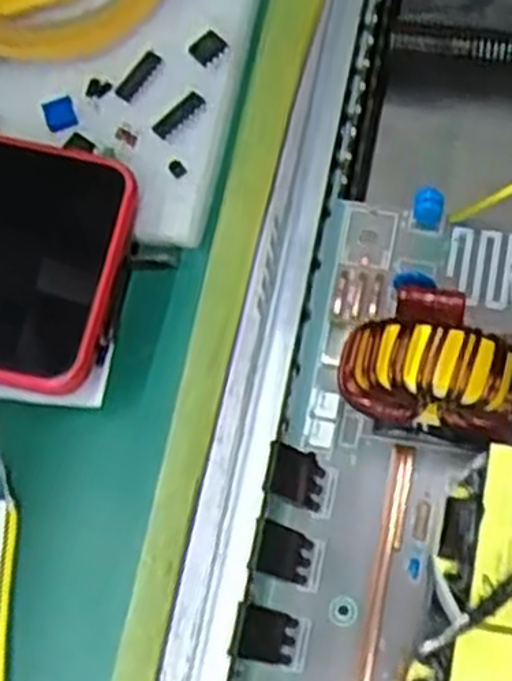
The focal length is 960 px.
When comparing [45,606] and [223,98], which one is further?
[223,98]

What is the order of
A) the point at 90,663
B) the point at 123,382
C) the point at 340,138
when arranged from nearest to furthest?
the point at 90,663, the point at 123,382, the point at 340,138

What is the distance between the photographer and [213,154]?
320mm

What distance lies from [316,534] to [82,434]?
0.079 meters

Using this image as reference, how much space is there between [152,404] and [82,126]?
0.098m

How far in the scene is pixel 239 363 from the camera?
0.988 ft

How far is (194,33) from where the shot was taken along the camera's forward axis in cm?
33.2

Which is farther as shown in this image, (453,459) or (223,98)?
(223,98)

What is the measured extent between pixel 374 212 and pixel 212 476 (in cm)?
10.5

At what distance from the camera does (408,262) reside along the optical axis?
1.043ft

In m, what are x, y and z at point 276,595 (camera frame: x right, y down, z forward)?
(0.006, 0.077, 0.288)

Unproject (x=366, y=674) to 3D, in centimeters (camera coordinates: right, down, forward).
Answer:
(3.2, 9.9, 27.7)

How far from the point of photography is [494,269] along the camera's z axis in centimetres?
31.2

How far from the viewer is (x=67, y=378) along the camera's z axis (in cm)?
28.9

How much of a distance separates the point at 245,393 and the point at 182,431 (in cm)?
2.3

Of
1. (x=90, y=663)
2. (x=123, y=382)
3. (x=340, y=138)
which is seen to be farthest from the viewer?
(x=340, y=138)

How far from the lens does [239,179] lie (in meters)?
0.322

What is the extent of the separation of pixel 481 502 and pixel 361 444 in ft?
0.208

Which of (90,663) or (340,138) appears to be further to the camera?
(340,138)

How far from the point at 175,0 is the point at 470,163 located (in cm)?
17.0

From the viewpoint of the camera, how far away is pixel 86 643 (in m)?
0.282

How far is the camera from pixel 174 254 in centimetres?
31.6

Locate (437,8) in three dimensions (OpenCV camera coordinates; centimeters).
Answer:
(8.8, -16.0, 47.1)
